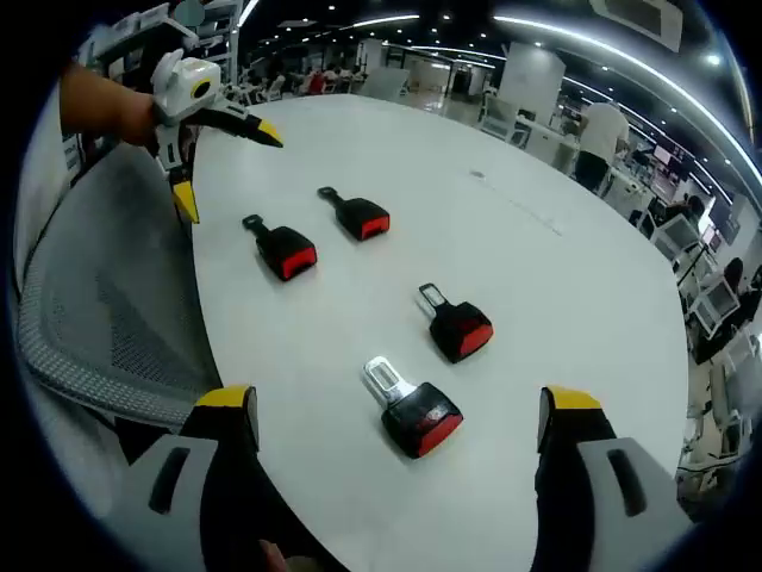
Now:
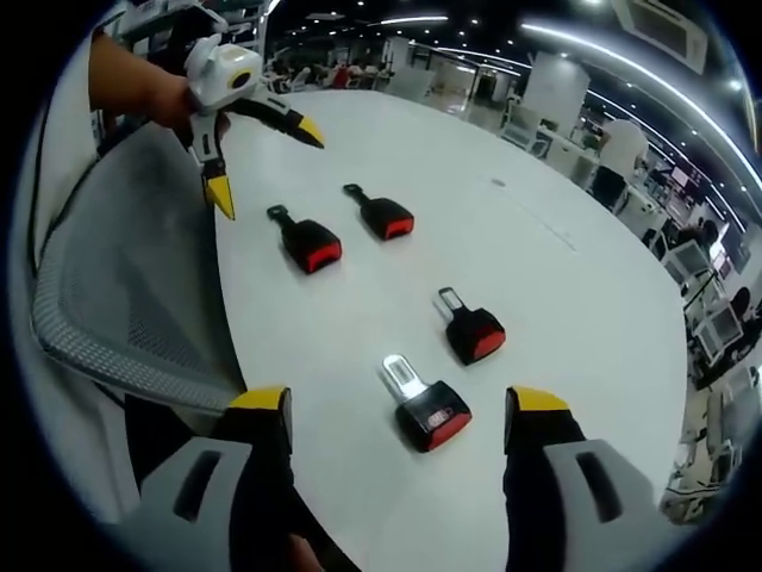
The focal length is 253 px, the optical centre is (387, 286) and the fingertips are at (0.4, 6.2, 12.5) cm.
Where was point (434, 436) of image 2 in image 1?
[424, 440]
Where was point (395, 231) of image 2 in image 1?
[371, 231]
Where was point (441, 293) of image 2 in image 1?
[422, 290]
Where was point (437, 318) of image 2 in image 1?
[419, 316]
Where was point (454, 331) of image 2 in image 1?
[438, 329]
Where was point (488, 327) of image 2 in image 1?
[474, 321]
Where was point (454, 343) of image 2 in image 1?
[438, 341]
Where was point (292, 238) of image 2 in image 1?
[267, 247]
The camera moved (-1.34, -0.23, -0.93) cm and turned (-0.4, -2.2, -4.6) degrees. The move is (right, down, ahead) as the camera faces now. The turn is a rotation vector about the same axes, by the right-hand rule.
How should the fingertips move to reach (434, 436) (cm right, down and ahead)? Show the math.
Same point in image 1: (424, 440)
Lens distortion: too large to triangulate
Estimated depth ~ 16.7 cm
Right of the camera ~ 3.6 cm
Down from the camera ~ 11.5 cm
Offset = (right, down, depth) - fingertips = (3.6, 11.5, 16.7) - (0.4, 6.2, 12.5) = (3.2, 5.3, 4.2) cm
Would closing now pinch that exact spot? no
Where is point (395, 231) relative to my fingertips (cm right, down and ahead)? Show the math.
Same point in image 1: (371, 231)
Lens distortion: small
Without the rotation = (371, 231) rotated by (0.4, 2.2, 4.6) degrees = (385, 229)
Disparity in x = 385 - 395 = -10 px
Pixels from centre = 385 - 387 = -2 px
Depth = (focal length * move right - pixels from centre * move ahead) / disparity = (253 * (-1.34) - (-2) * (-0.93)) / (-10) = (-339.02 - 1.86) / (-10) = -340.88 / (-10) = 34.1 cm
Right of the camera = (x - centre x) * depth / focal length = (395 - 387) * 34.1 / 253 = 1.1 cm
Down from the camera = (y - centre y) * depth / focal length = (231 - 286) * 34.1 / 253 = -7.4 cm
Offset = (right, down, depth) - fingertips = (1.1, -7.4, 34.1) - (0.4, 6.2, 12.5) = (0.7, -13.6, 21.6) cm
Would closing now pinch that exact spot? no
